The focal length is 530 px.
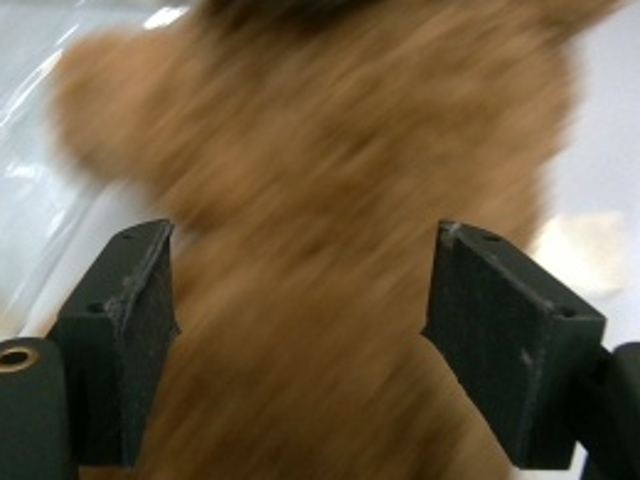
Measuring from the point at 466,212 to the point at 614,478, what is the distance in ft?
0.236

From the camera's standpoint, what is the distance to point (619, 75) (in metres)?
0.288

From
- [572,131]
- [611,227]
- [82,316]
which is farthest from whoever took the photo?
[572,131]

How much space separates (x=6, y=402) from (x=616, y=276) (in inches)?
9.38

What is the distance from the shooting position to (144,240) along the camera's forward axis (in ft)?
0.297

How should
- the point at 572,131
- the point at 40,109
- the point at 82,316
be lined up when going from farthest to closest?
the point at 40,109 > the point at 572,131 > the point at 82,316

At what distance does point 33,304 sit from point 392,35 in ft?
0.678

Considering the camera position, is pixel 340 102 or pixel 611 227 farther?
pixel 611 227

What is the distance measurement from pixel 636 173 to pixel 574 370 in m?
0.222

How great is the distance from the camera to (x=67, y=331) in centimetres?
6.5

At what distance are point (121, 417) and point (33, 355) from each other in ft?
0.048

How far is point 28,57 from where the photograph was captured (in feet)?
1.104

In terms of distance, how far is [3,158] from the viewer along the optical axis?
0.965ft

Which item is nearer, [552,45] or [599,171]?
[552,45]

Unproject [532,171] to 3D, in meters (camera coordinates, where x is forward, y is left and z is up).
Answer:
(0.149, -0.056, 0.018)

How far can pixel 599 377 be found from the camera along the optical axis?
7.1cm

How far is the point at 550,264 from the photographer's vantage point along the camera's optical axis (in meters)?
0.240

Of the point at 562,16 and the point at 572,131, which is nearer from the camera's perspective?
the point at 562,16

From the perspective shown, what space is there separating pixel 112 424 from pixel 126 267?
2.4 centimetres

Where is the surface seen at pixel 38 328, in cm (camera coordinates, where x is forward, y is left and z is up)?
(23.6, 13.2, -4.2)

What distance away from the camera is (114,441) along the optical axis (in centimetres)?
6.9

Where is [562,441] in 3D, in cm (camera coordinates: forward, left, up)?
(7.5, -3.1, -2.6)

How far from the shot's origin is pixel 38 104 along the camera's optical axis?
31.4 centimetres
